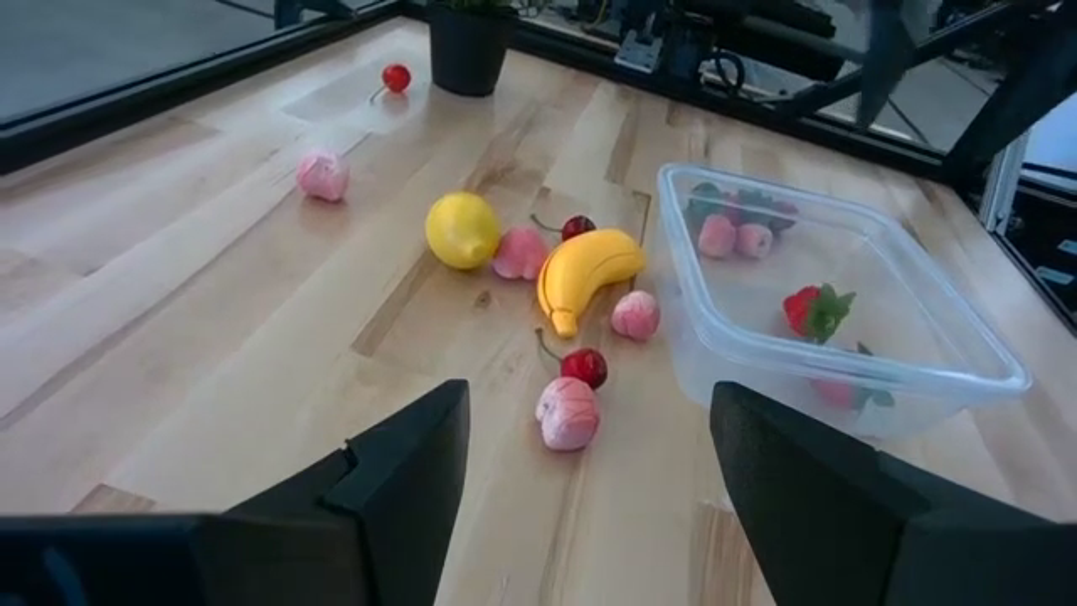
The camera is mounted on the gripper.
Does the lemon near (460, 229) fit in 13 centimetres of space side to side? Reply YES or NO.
YES

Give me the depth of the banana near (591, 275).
38.5 centimetres

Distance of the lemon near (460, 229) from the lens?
37.8 centimetres

